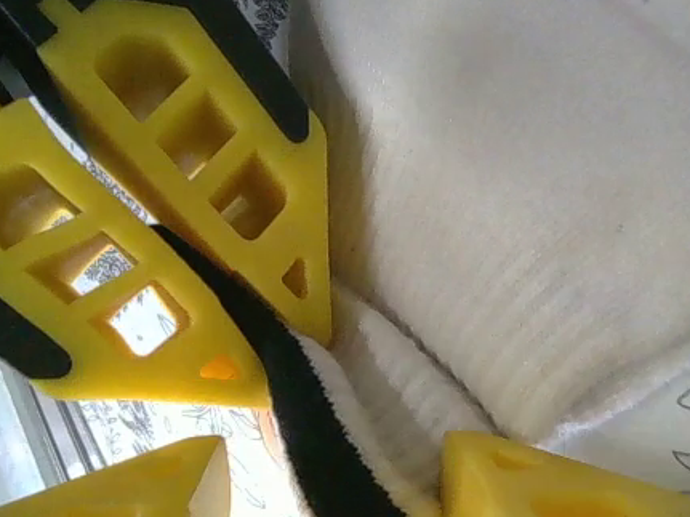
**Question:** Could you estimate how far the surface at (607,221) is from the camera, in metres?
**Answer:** 0.086 m from the camera.

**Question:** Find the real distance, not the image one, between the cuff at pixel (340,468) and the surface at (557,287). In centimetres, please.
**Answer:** Around 4.0 cm.

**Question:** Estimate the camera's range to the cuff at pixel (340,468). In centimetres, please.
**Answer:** Close to 8.6 cm.

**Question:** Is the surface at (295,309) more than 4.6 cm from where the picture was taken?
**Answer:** Yes.

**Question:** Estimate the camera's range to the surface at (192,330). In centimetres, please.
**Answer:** Somewhere near 9.2 cm.

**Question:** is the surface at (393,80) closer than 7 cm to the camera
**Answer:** No.

